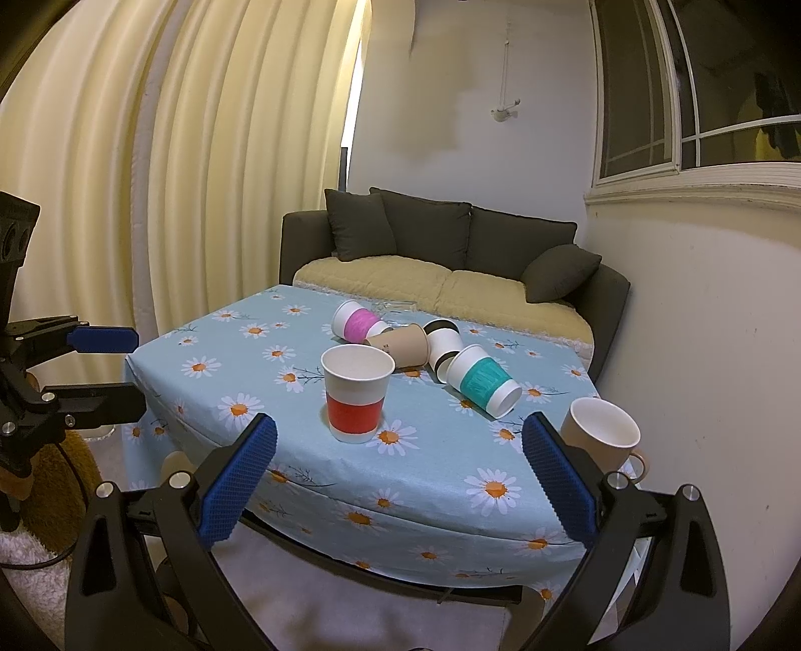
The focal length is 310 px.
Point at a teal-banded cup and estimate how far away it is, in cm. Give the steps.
Location: (476, 376)
Edge pixels: (468, 398), (500, 366)
Size in the image = √((500 − 468)² + (398 − 366)²) = 45 px
True size ≈ 6.1 cm
Distance from the camera = focal length × true size ÷ size in the image = 310 × 6.1 ÷ 45 = 42.0 cm
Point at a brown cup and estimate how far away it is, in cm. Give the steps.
Location: (407, 344)
Edge pixels: (392, 330), (405, 367)
Size in the image = √((405 − 392)² + (367 − 330)²) = 39 px
True size ≈ 6.0 cm
Distance from the camera = focal length × true size ÷ size in the image = 310 × 6.0 ÷ 39 = 47.7 cm
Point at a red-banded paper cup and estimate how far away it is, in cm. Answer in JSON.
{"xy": [357, 371], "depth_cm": 29.8}
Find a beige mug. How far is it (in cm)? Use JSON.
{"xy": [596, 425], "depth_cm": 29.5}
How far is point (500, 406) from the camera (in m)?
0.37
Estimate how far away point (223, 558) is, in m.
0.44
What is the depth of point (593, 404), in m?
0.32
